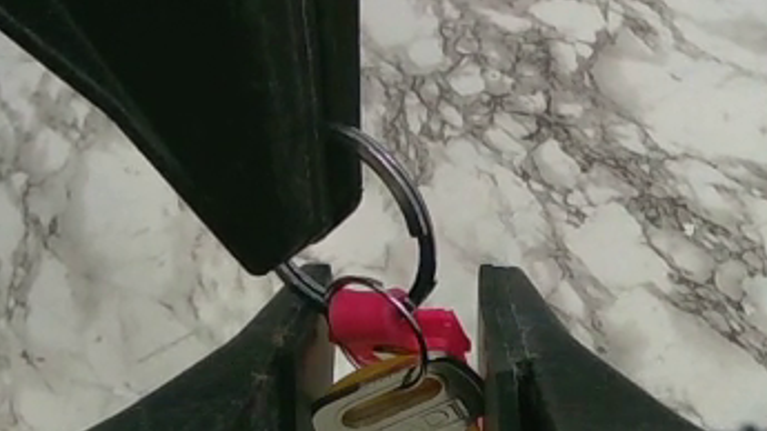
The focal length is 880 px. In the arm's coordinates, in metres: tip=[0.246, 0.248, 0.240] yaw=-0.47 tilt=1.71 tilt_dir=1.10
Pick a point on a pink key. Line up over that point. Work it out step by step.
Pink key: at (372, 327)
Spot straight below the gripper: (408, 280)
Offset right in the picture ≈ -0.003 m
Offset up in the picture ≈ -0.024 m
Picture right, in the arm's axes = (cos(yaw), sin(yaw)) = (cos(-0.47), sin(-0.47)) = (0.892, -0.453)
Picture up, in the arm's axes = (-sin(yaw), cos(yaw)) = (0.453, 0.892)
Move = offset right × picture right + offset up × picture up = -0.003 × (0.892, -0.453) + (-0.024) × (0.453, 0.892) = (-0.014, -0.020) m
Goal = tip + move = (0.246, 0.248) + (-0.014, -0.020) = (0.232, 0.228) m
Length of the move = √((-0.014)² + (-0.020)²) = 0.024 m
Lined up to begin with (within 0.02 m)? 0.024 ≥ 0.02, so no
